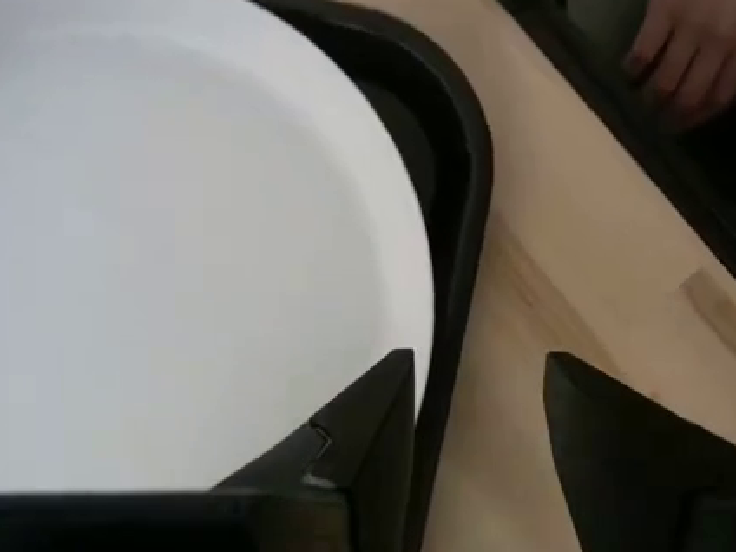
Measured from the fingertips, the plate at (153, 273) is 20 centimetres away.
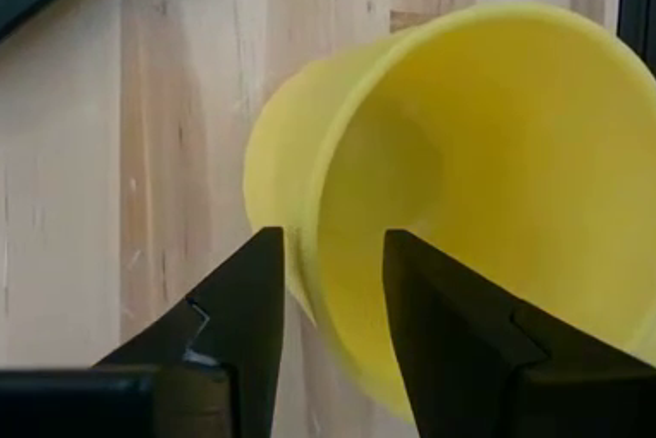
Measured from the fingertips, the yellow cup at (476, 133) is 8 centimetres away.
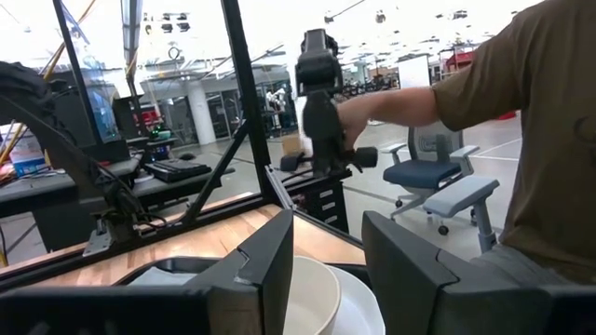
Measured from the fingertips, the plate at (358, 319) is 29 centimetres away.
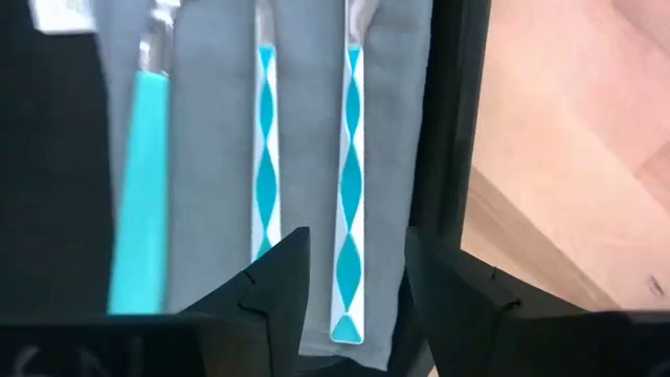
Measured from the fingertips, the white label at (61, 16) is 15 centimetres away.
